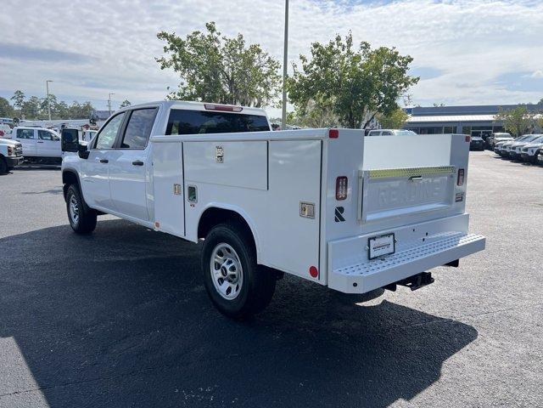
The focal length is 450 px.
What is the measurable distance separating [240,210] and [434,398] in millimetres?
2137

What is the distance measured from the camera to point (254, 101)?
20.9 metres

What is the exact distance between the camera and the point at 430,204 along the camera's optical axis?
171 inches

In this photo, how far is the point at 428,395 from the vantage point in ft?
10.3

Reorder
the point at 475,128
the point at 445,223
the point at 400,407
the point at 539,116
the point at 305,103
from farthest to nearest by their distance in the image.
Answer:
the point at 475,128 → the point at 539,116 → the point at 305,103 → the point at 445,223 → the point at 400,407

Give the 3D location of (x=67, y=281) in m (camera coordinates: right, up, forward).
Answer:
(-2.50, -0.95, 5.46)

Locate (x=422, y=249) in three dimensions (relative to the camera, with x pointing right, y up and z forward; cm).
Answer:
(136, -41, 399)

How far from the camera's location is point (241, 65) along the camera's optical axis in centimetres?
1977

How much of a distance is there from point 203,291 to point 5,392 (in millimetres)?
2300

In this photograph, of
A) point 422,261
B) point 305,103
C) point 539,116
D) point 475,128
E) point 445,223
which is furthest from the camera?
point 475,128

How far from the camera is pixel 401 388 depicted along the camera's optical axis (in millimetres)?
3225

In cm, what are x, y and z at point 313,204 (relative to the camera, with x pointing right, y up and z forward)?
(32, 0, 335)

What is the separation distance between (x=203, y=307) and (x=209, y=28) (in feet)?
57.8

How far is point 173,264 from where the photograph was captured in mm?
6211

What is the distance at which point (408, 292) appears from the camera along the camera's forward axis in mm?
5207

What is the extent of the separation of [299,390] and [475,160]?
105 feet

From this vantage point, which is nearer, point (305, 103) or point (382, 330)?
point (382, 330)

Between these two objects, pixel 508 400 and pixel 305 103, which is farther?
pixel 305 103

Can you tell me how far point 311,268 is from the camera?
3416 mm

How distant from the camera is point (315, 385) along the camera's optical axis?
3.26 metres

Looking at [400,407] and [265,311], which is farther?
[265,311]

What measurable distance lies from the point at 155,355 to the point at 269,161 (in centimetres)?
186

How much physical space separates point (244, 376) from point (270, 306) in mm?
1429
